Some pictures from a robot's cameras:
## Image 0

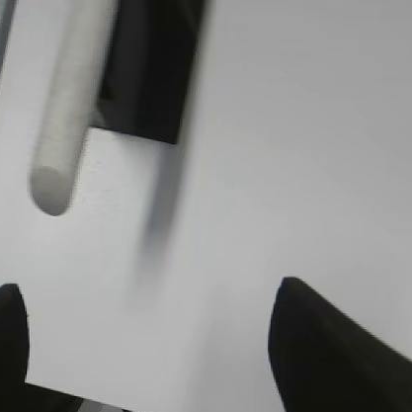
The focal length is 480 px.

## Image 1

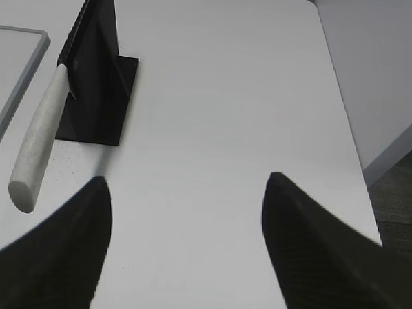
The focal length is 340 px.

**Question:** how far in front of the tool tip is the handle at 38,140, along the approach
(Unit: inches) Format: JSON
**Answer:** {"result_in": 5.6}

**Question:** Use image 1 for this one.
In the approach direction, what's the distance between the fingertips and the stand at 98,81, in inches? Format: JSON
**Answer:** {"result_in": 11.5}

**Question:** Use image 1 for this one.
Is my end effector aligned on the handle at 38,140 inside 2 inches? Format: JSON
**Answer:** {"result": false}

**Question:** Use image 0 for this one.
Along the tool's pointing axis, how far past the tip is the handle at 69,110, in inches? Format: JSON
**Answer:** {"result_in": 1.0}

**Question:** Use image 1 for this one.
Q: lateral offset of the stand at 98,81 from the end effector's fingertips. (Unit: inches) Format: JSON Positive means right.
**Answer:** {"right_in": -4.0}

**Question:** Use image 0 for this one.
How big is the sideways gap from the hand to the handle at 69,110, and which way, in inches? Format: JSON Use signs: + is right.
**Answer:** {"right_in": -0.8}

